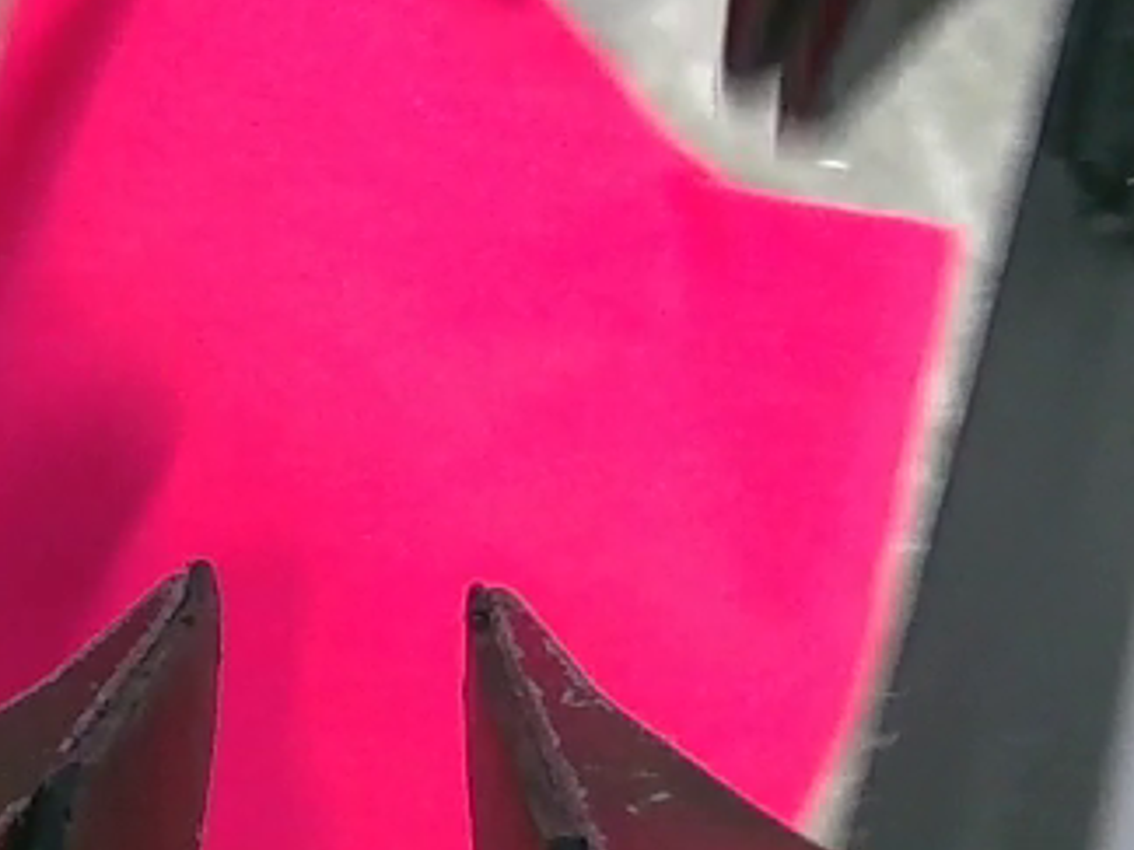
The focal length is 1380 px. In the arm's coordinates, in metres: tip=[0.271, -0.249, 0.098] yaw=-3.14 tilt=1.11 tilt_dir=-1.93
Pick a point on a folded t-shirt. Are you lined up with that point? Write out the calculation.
Folded t-shirt: pixel (435, 302)
Where the gripper would land if lowered vertically: (42, 606)
Offset right in the picture: about 0.065 m
Offset up in the picture: about 0.057 m
Picture right, in the arm's axes = (cos(yaw), sin(yaw)) = (cos(-3.14), sin(-3.14)) = (-1.000, -0.002)
Picture up, in the arm's axes = (-sin(yaw), cos(yaw)) = (0.002, -1.000)
Move = offset right * picture right + offset up * picture up = 0.065 * (-1.000, -0.002) + 0.057 * (0.002, -1.000) = (-0.065, -0.057) m
New position = tip + move = (0.271, -0.249) + (-0.065, -0.057) = (0.206, -0.306) m
Length of the move = sqrt((-0.065)^2 + (-0.057)^2) = 0.086 m
Lined up (within 0.02 m)? 0.086 >= 0.02, so no
